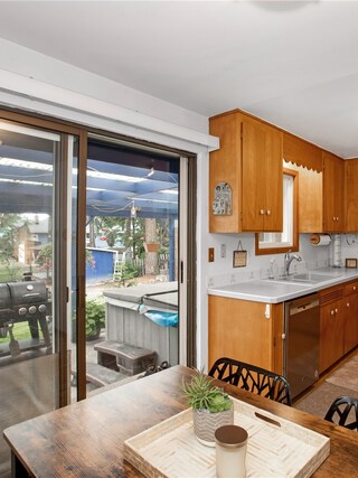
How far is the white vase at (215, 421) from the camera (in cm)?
107.9
